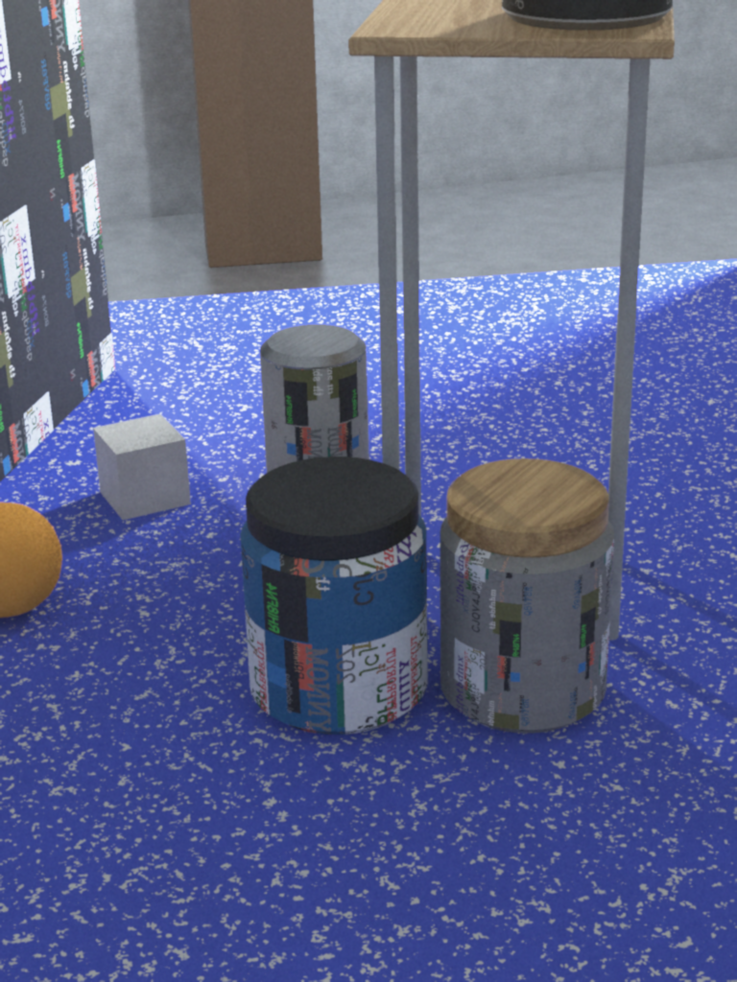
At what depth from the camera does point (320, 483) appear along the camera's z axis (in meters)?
0.716

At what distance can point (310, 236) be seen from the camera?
362.7cm

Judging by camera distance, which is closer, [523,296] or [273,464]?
[273,464]

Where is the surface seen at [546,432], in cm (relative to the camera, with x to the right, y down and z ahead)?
(11.2, -3.7, 101.3)

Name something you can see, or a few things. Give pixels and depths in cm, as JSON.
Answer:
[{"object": "jar", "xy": [335, 594], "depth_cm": 68.4}]

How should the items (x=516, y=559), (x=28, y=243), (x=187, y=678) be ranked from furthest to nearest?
1. (x=28, y=243)
2. (x=187, y=678)
3. (x=516, y=559)

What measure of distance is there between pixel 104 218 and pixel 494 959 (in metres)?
3.538

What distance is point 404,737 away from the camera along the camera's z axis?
2.363 feet

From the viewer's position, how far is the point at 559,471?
72.0cm

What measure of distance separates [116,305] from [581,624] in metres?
0.649

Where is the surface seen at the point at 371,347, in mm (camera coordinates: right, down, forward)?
(2, -103, 1150)

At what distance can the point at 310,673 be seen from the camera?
0.704 m

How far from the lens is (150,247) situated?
3.773 meters

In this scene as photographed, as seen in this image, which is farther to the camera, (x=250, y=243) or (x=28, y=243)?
(x=250, y=243)

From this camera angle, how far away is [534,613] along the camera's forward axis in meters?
0.686

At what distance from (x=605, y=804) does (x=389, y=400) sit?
0.211m

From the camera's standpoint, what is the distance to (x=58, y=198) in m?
1.007

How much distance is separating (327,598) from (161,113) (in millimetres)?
3378
